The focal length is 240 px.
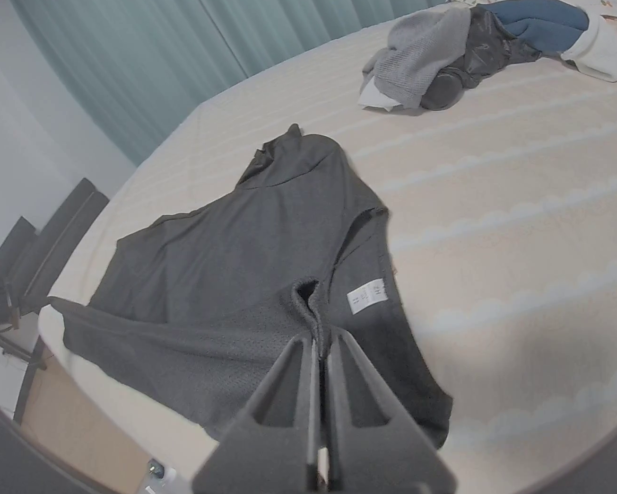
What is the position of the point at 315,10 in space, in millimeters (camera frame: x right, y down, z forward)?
(31, -1283, 965)

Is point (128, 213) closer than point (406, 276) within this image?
No

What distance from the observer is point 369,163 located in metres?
0.291

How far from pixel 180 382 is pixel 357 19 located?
1625mm

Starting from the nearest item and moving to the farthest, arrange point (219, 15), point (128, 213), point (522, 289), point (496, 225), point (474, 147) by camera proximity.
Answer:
1. point (522, 289)
2. point (496, 225)
3. point (474, 147)
4. point (128, 213)
5. point (219, 15)

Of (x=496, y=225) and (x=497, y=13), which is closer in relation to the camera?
(x=496, y=225)

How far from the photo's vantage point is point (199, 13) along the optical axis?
0.995 meters

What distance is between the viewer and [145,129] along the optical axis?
5.879ft

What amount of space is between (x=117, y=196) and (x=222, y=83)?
1073 mm

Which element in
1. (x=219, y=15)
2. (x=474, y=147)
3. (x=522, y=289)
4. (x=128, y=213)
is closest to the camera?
(x=522, y=289)

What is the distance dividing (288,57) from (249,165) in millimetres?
1302

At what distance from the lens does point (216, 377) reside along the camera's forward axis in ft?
0.605

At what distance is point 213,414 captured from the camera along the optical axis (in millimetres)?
171

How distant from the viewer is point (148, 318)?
298 mm

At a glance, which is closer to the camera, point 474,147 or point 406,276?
point 406,276

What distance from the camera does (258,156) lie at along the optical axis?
1.265 feet

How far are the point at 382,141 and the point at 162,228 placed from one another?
0.409 meters

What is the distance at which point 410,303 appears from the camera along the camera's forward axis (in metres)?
0.182

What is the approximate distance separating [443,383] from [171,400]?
0.229 meters

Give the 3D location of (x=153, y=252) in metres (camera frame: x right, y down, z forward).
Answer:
(-0.271, 0.018, 0.390)

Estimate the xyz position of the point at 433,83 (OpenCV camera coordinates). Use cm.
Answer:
(17.3, -21.8, 26.4)

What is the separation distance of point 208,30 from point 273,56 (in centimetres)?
46.1

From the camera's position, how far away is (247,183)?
1.253 feet
